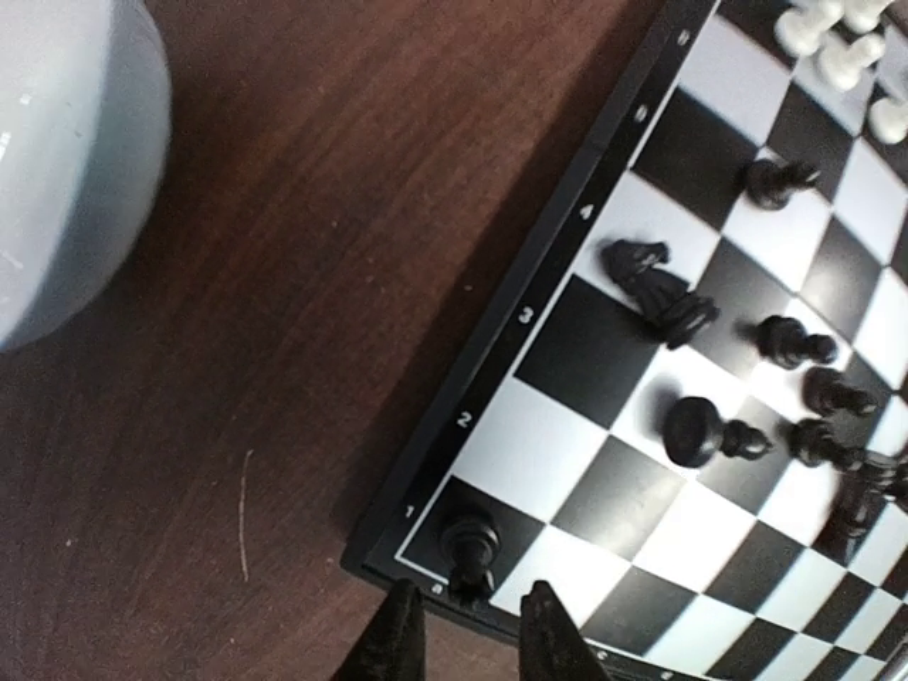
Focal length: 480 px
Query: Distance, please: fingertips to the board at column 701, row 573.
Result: 0.087 m
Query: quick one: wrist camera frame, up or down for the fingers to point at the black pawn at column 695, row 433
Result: up
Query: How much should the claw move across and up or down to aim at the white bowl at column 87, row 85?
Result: left 0.080 m, then up 0.110 m
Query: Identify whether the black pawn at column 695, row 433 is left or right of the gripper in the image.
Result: right
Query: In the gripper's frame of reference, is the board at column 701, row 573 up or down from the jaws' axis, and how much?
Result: down 0.033 m
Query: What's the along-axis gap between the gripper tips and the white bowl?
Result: 0.019 m
